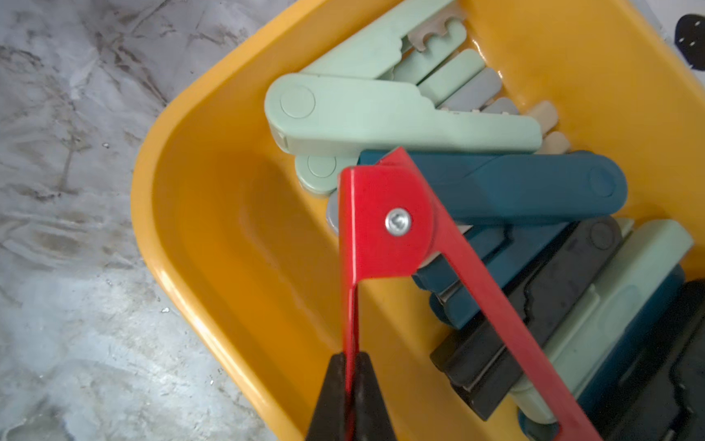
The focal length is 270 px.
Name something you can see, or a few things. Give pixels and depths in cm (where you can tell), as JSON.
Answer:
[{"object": "red pruning pliers", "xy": [392, 219]}, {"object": "stored pliers", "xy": [389, 113], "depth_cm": 13.5}, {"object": "storage box", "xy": [202, 207]}]

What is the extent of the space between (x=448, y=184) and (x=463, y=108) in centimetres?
6.4

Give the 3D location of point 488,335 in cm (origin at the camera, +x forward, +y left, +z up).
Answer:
(15.9, -7.8, -6.1)

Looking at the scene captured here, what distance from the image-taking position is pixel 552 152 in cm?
17.8

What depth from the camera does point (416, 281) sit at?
0.18m

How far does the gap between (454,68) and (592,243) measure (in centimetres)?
13.4

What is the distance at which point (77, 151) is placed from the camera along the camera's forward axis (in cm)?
16.7

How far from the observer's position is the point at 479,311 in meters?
0.17

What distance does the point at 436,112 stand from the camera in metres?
0.14

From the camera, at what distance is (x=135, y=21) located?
0.584ft

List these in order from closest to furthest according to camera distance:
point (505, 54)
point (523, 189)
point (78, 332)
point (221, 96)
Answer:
1. point (221, 96)
2. point (523, 189)
3. point (78, 332)
4. point (505, 54)

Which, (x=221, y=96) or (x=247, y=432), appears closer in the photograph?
(x=221, y=96)

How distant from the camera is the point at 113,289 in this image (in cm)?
16.4

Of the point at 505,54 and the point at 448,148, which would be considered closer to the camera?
the point at 448,148

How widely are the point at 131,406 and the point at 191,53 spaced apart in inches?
8.13

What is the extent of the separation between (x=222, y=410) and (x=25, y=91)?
21.9cm

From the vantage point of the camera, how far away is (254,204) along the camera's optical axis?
17.1 cm

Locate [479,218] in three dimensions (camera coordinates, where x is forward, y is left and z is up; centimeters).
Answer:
(14.0, -6.4, 0.1)
